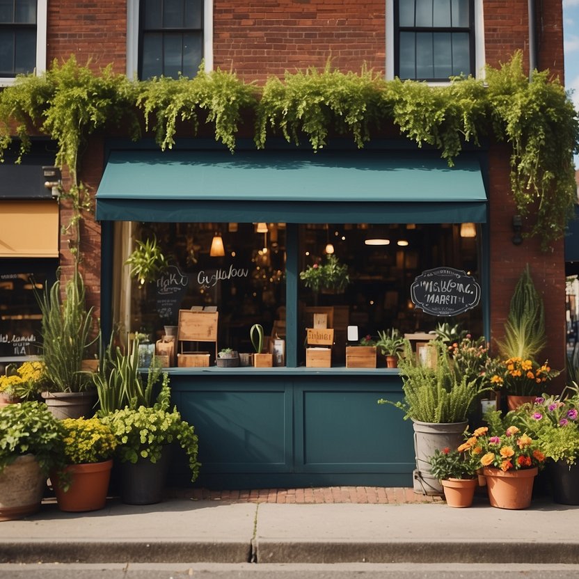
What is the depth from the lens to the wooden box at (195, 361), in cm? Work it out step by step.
Edge pixels: (177, 360), (210, 360)
Actual size parallel to the image plane ≈ 37.3 cm
Size in pixels = 210 - 177 = 33 px
Focal length ≈ 690 px
Depth = focal length * actual size / size in pixels = 690 * 37.3 / 33 = 779.9 cm
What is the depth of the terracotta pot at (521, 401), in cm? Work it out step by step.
Edge pixels: (507, 396), (537, 396)
Actual size parallel to the image plane ≈ 32.0 cm
Size in pixels = 537 - 507 = 30 px
Depth = focal length * actual size / size in pixels = 690 * 32.0 / 30 = 736.0 cm
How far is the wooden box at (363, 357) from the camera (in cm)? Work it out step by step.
Edge pixels: (345, 356), (376, 356)
Actual size parallel to the image plane ≈ 35.9 cm
Size in pixels = 376 - 345 = 31 px
Depth = focal length * actual size / size in pixels = 690 * 35.9 / 31 = 799.1 cm
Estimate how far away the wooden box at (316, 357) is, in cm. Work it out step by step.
Edge pixels: (305, 357), (331, 357)
Actual size parallel to the image plane ≈ 29.7 cm
Size in pixels = 331 - 305 = 26 px
Depth = focal length * actual size / size in pixels = 690 * 29.7 / 26 = 788.2 cm
